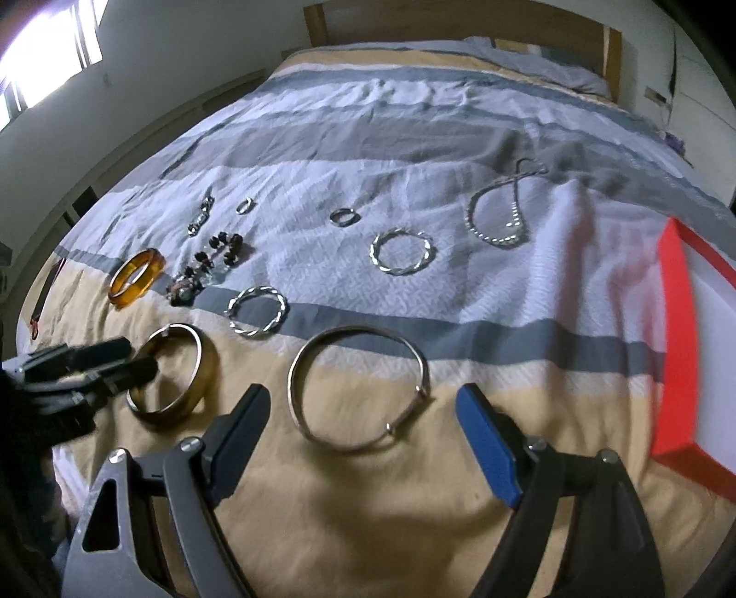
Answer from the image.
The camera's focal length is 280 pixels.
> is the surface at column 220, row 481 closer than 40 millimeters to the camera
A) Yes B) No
B
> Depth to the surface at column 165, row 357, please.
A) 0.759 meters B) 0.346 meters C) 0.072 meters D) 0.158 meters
D
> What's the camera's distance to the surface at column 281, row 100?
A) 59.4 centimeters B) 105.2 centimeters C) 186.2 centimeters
A
